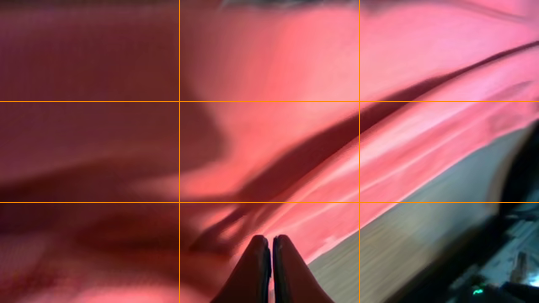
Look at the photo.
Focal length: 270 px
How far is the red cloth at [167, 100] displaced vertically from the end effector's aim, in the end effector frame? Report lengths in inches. up: 1.7
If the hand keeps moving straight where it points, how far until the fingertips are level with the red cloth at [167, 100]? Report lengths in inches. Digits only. 1.3
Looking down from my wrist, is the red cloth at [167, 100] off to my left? yep
